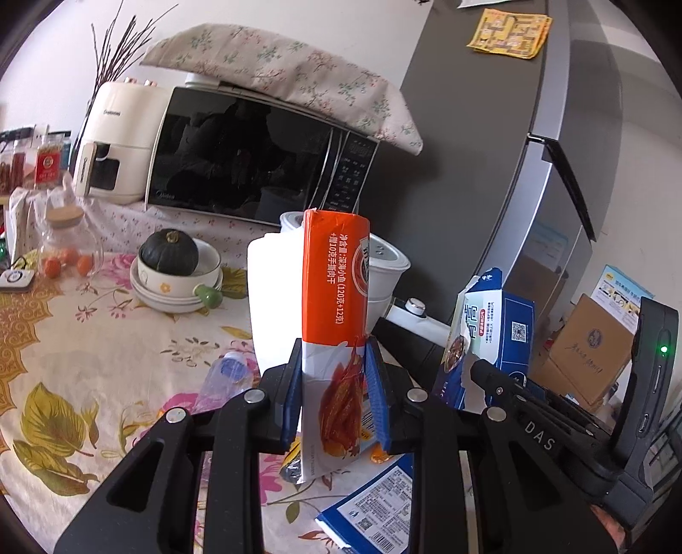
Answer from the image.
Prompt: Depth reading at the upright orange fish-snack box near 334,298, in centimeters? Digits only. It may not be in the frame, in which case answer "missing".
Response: 10.1

